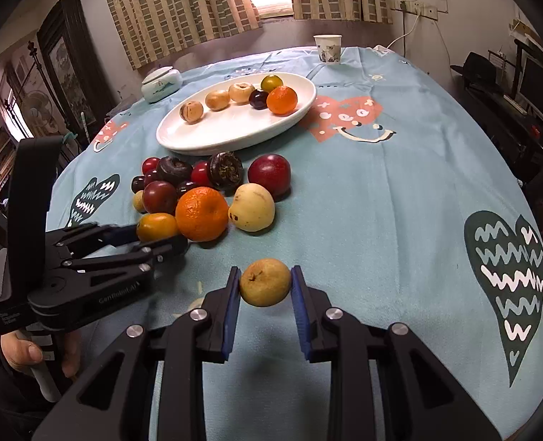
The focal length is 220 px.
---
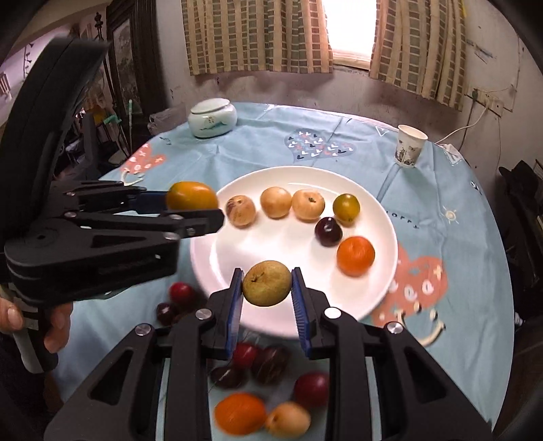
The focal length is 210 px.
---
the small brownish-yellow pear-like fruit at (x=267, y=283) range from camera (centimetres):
10
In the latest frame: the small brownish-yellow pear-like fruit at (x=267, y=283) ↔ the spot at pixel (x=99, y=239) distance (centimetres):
8
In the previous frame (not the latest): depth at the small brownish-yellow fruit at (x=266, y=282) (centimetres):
10
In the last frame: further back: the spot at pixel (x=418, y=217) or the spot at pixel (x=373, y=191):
spot at pixel (x=373, y=191)
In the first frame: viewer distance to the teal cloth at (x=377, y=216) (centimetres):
17
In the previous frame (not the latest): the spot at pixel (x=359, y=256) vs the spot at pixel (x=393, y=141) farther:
spot at pixel (x=393, y=141)
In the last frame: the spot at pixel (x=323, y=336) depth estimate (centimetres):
7
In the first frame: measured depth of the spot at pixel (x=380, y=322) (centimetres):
12
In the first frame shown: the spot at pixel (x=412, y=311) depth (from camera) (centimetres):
12
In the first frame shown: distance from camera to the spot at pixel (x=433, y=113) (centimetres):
23
